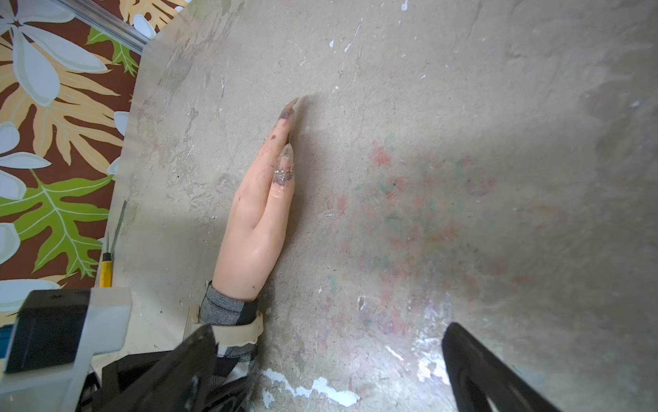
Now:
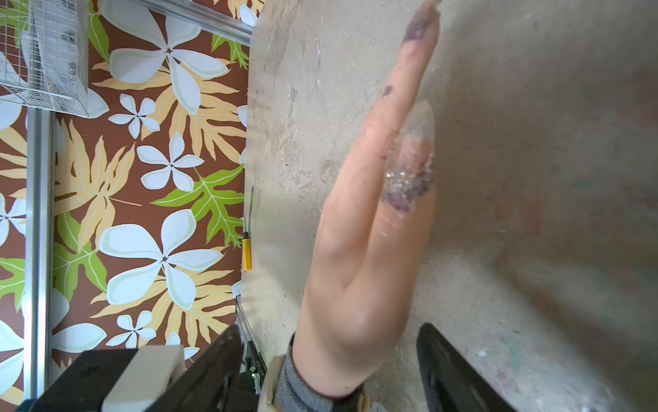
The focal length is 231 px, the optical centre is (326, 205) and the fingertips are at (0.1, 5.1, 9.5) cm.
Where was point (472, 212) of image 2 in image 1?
[317, 206]
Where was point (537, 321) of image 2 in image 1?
[343, 260]
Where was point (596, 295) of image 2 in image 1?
[362, 239]
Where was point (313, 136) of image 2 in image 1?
[210, 152]
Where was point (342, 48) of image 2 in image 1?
[243, 90]
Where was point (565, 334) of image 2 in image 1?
[352, 263]
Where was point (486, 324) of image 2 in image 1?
[322, 271]
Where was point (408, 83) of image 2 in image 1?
[283, 136]
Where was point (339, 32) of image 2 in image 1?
[242, 78]
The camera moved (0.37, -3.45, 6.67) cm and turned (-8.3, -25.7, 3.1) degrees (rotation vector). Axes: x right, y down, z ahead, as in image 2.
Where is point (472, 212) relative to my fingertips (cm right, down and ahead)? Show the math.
In image 1: (317, 206)
Lens distortion: small
With the camera's turn undone = (317, 206) rotated by (8.3, 25.7, -3.1) degrees = (426, 168)
Shift in x = 426 - 472 = -46 px
Pixels from centre = 426 - 326 = 100 px
Depth = (focal length * move right - pixels from centre * move ahead) / shift = (231 * 0.37 - 100 * 6.67) / (-46) = (85.47 - 667) / (-46) = -581.53 / (-46) = 12.6 cm
Right of the camera = (x - centre x) * depth / focal length = (472 - 326) * 12.6 / 231 = 8.0 cm
Down from the camera = (y - centre y) * depth / focal length = (212 - 205) * 12.6 / 231 = 0.4 cm
Offset = (right, down, depth) - fingertips = (8.0, 0.4, 12.6) - (0.1, 5.1, 9.5) = (7.9, -4.7, 3.1) cm
If I closed now, would that point be between the fingertips? no
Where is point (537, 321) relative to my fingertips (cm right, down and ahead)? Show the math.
In image 1: (343, 260)
Lens distortion: small
With the camera's turn undone = (343, 260) rotated by (8.3, 25.7, -3.1) degrees = (460, 226)
Shift in y = 226 - 321 = -95 px
Pixels from centre = 226 - 205 = 21 px
Depth = (focal length * move down - pixels from centre * move ahead) / shift = (231 * (-3.45) - 21 * 6.67) / (-95) = (-796.95 - 140.07) / (-95) = -937.02 / (-95) = 9.9 cm
Right of the camera: about 9.0 cm
Down from the camera: about 4.6 cm
Offset = (right, down, depth) - fingertips = (9.0, 4.6, 9.9) - (0.1, 5.1, 9.5) = (8.9, -0.5, 0.4) cm
If I closed now, would that point be between the fingertips? no
